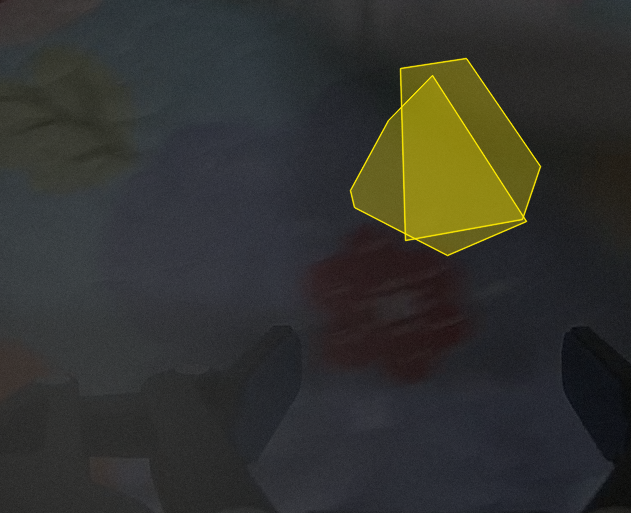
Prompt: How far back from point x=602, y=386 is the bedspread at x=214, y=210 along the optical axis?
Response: 6.9 cm.

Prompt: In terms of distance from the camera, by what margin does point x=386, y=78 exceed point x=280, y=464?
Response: 7.4 cm.

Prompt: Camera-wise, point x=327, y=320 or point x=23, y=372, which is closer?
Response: Point x=23, y=372.

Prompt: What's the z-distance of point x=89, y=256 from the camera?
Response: 16.2 cm.

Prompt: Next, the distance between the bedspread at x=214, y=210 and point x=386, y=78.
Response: 8.2 cm.

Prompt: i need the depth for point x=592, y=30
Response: 25.5 cm.

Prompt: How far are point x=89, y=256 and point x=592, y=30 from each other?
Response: 22.9 cm.

